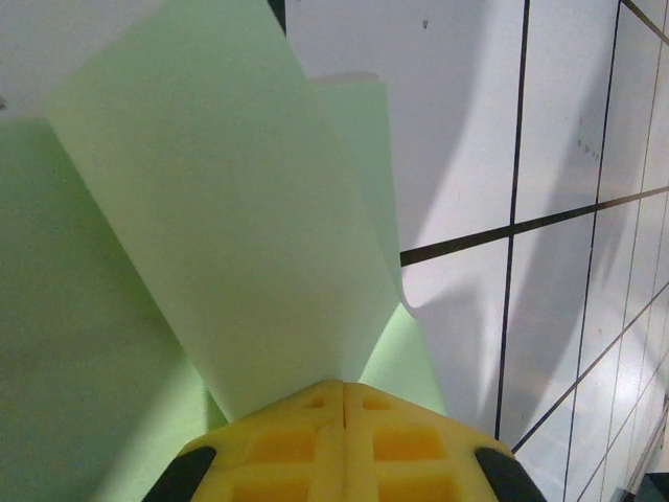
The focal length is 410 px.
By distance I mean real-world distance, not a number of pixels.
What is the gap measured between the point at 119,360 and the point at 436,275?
8.4 centimetres

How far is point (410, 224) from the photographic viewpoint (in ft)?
0.348

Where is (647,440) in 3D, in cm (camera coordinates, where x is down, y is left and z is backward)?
(21.6, -36.4, -47.3)

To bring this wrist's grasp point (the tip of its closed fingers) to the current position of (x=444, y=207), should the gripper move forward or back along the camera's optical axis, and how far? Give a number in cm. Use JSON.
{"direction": "forward", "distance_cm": 2.2}

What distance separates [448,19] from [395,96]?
0.030 metres

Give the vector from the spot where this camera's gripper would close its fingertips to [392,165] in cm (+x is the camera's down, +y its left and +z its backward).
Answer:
(-5.5, -1.3, -0.5)

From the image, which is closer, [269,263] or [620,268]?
[269,263]

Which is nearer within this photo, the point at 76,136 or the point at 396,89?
the point at 76,136

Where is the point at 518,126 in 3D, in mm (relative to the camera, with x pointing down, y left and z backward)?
(-44, -64, -140)

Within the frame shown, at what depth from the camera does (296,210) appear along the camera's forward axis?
7.4cm

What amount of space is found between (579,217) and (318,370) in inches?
6.75

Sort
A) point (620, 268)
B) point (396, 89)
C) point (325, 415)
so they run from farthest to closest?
point (620, 268) > point (396, 89) > point (325, 415)

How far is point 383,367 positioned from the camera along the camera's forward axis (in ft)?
0.334

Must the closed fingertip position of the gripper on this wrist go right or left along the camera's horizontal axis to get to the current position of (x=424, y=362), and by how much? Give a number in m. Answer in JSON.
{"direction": "right", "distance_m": 0.025}

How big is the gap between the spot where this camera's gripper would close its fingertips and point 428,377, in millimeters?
37

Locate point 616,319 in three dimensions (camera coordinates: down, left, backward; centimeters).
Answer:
(4.5, -19.5, -28.2)

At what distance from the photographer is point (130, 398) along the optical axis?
64 mm

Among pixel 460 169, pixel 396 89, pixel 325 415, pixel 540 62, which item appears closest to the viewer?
pixel 325 415

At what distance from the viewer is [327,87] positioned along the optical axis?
0.081 m

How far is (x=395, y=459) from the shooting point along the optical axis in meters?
0.073

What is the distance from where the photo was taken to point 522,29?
13.2 cm

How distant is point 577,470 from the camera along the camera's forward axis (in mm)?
266

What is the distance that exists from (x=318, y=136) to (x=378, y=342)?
5.1 centimetres

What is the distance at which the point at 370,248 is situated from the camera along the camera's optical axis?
9.3 cm

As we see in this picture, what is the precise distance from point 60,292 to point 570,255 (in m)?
0.206

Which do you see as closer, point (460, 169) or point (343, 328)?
point (343, 328)

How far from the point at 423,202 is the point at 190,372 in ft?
0.231
